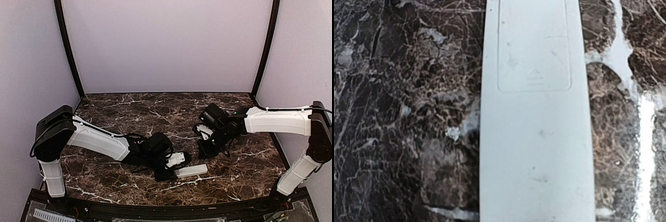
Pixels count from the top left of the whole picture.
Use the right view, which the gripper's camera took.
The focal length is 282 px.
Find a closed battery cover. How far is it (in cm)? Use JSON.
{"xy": [533, 34], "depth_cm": 9.3}
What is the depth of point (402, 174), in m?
0.10
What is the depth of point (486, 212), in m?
0.08
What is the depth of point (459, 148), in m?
0.11
